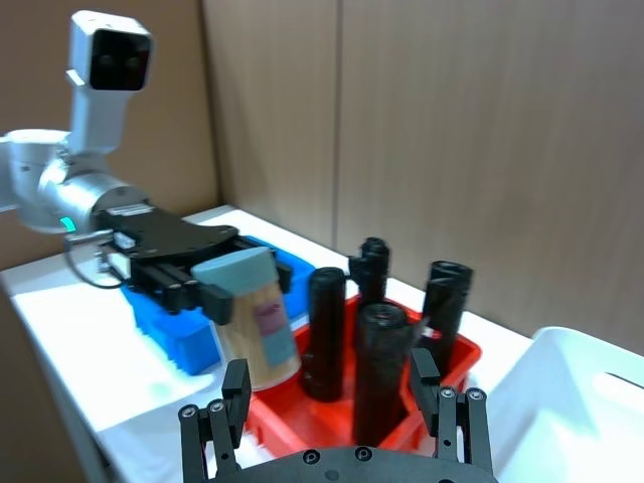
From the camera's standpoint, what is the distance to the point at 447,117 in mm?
562

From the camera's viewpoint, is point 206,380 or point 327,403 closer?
point 327,403

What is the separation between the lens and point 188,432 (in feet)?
0.433

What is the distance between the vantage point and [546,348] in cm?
41.7

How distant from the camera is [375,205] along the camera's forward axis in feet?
2.303

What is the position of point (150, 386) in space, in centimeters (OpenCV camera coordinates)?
(-20.9, 17.8, 48.4)

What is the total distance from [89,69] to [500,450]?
49.7cm

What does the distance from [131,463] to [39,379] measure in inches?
23.17

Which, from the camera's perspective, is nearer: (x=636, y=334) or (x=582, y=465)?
(x=582, y=465)

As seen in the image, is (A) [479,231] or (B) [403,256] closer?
(A) [479,231]

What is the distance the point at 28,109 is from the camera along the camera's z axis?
0.690 meters

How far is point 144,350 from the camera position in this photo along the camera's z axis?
0.540 m

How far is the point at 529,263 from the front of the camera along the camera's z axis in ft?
1.787

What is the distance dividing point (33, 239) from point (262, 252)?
72.2 cm

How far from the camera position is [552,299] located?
0.538 metres

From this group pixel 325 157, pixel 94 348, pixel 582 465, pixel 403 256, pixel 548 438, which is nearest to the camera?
pixel 582 465

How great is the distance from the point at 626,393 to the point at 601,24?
381mm

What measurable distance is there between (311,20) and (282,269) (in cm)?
56.6

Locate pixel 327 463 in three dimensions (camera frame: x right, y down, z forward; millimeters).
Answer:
(2, 63, 112)

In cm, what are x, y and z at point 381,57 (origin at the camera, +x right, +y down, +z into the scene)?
(9.5, -28.3, 60.4)

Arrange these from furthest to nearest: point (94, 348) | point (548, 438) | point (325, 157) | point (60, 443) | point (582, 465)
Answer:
point (60, 443)
point (325, 157)
point (94, 348)
point (548, 438)
point (582, 465)

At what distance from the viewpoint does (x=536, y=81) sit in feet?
1.543

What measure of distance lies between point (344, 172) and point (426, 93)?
0.210 m
